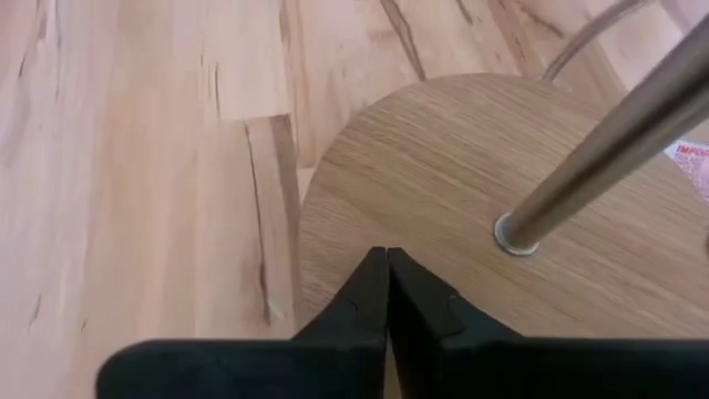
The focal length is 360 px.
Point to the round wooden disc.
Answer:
[444,211]

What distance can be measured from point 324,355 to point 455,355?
2.8 centimetres

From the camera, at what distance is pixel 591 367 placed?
0.04 m

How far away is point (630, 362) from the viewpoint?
0.118 ft

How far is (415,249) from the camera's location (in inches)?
4.48

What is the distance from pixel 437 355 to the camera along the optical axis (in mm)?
62

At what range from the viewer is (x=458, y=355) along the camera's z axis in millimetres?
54

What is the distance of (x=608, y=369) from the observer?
0.119ft

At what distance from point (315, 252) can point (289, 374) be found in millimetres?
76

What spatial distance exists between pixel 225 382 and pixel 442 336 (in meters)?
0.04

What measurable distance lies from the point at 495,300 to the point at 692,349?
0.249 feet

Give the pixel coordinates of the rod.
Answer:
(599,150)

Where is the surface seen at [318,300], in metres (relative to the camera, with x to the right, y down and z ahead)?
(-0.012, 0.030, 0.106)

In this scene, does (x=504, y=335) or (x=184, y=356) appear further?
(x=504, y=335)

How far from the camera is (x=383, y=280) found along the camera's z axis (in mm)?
81

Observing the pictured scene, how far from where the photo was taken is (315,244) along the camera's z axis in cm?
11.3

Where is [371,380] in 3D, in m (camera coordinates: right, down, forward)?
(0.001, 0.019, 0.037)

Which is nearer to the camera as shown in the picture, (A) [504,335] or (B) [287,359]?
(B) [287,359]
